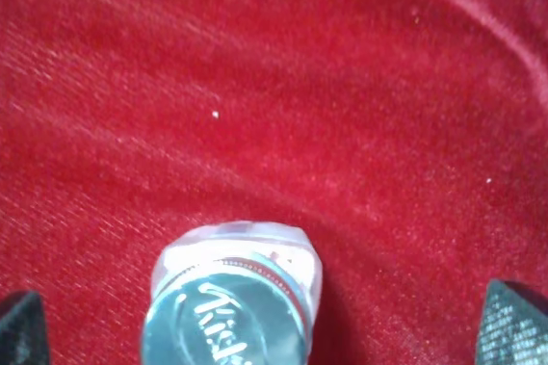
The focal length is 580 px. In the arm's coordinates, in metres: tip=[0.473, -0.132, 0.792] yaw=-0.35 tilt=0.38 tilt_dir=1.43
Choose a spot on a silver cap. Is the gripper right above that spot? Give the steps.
Silver cap: at (225, 338)
Spot straight below the gripper: (260, 330)
Gap right in the image ≈ -0.005 m
Gap up in the image ≈ 0.002 m
Image right, in the arm's axes = (cos(yaw), sin(yaw)) = (cos(-0.35), sin(-0.35)) = (0.939, -0.343)
Image up, in the arm's axes = (-sin(yaw), cos(yaw)) = (0.343, 0.939)
Move = gap right * image right + gap up * image up = -0.005 * (0.939, -0.343) + 0.002 * (0.343, 0.939) = (-0.004, 0.004) m
Goal = tip + move = (0.473, -0.132) + (-0.004, 0.004) = (0.469, -0.128) m
Distance to move = sqrt((-0.004)^2 + 0.004^2) = 0.006 m
Lined up (within 0.02 m)? 0.006 < 0.02, so yes
